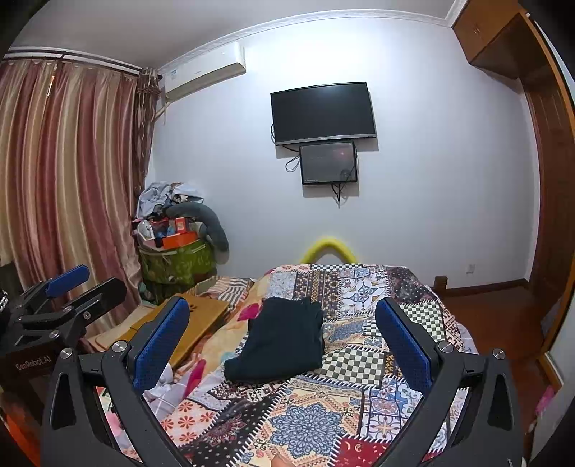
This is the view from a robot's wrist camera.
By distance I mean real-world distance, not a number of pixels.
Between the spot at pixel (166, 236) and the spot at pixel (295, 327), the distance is 136.9 centimetres.
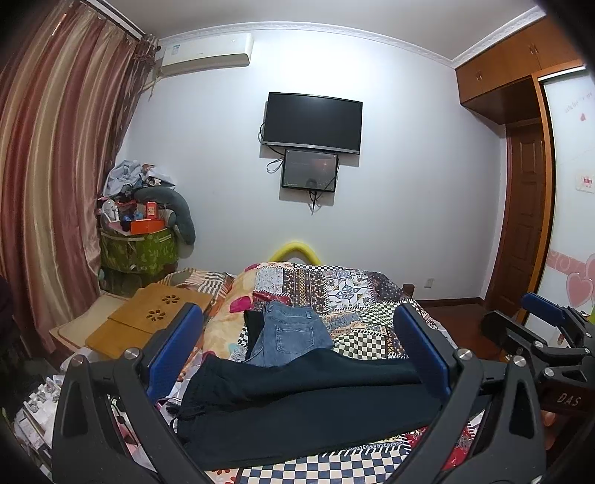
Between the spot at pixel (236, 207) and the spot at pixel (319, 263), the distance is 79.8 centimetres.
